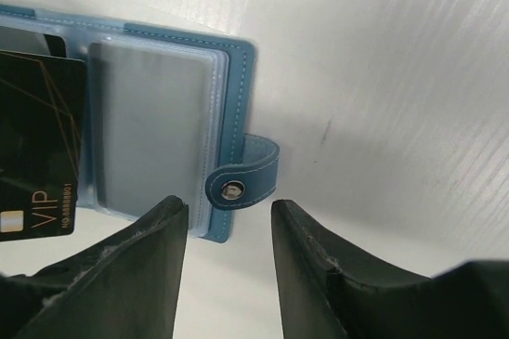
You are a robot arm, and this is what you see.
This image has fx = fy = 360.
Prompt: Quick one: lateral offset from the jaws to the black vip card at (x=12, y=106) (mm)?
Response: 88 to the left

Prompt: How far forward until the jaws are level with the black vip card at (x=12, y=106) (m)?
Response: 0.030

